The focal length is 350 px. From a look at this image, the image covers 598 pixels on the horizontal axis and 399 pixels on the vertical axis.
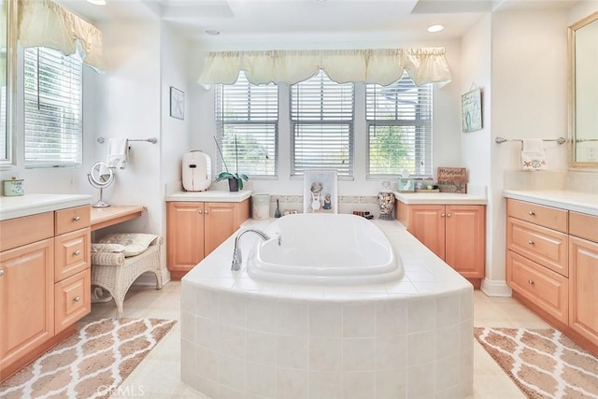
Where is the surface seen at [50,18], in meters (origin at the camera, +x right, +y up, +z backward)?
(-1.70, 1.24, -2.41)

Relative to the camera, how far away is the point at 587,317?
2.05 m

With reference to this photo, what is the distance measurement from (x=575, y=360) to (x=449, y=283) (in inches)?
42.2

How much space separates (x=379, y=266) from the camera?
5.71ft

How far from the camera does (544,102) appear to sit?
292cm

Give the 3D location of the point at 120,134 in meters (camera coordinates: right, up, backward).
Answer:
(-1.61, 0.59, -3.16)

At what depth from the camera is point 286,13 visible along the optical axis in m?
2.96

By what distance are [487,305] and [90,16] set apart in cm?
408

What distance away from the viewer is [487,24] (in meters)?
2.97

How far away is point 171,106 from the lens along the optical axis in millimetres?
3303

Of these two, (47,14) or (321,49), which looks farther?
(321,49)

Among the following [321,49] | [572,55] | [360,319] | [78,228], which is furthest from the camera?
[321,49]

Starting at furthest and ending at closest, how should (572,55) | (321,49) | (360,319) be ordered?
(321,49), (572,55), (360,319)

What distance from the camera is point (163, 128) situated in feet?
10.5

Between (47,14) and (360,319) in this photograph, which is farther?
(47,14)

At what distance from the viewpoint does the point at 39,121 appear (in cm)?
262

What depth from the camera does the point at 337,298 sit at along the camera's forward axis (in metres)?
1.49

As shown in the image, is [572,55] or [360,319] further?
[572,55]

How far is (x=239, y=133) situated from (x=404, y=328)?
9.36 feet

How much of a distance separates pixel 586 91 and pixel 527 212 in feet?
3.53

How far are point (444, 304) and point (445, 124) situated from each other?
2562 millimetres

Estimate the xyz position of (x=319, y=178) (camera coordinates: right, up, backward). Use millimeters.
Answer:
(209, 214, -3664)

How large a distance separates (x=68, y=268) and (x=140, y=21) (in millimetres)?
2187
